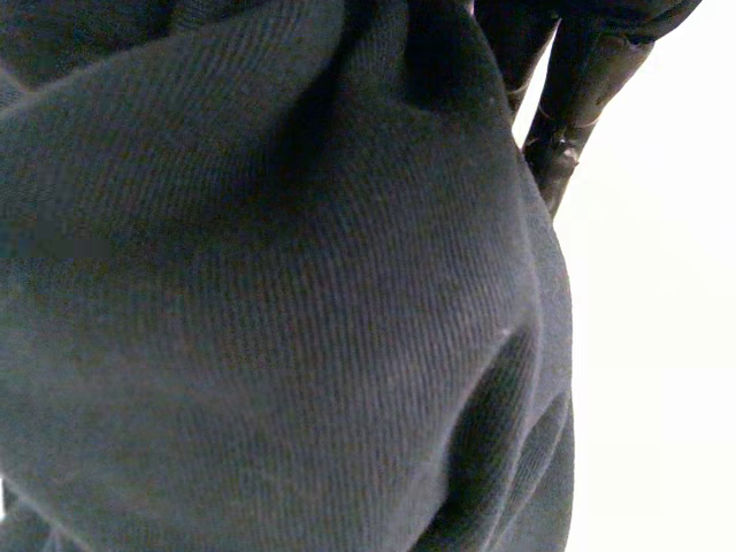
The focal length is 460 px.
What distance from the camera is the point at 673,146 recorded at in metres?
0.556

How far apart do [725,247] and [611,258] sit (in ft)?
0.388

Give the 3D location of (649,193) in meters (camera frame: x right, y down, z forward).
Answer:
(0.341, -0.094, 0.537)

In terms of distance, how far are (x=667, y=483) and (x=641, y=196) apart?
12.44 inches

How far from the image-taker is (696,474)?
0.413 meters

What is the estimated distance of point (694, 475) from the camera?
413mm

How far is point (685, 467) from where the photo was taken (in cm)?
41.7

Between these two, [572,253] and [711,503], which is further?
[572,253]

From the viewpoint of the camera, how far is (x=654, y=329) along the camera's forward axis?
0.472m

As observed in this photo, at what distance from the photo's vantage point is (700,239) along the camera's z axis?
502 millimetres

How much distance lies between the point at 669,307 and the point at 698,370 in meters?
0.069

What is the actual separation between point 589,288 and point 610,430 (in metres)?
0.152

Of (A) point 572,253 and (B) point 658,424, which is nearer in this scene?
(B) point 658,424

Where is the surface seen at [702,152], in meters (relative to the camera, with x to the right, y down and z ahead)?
(0.412, -0.146, 0.546)

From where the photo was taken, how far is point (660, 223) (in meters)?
0.519

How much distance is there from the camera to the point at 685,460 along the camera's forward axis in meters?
0.419

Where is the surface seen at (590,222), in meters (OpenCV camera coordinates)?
(0.269, -0.059, 0.536)

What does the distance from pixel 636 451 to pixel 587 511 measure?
0.075 m

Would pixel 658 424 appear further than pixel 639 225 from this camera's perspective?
No

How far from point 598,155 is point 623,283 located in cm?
17.4

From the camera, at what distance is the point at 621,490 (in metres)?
0.418
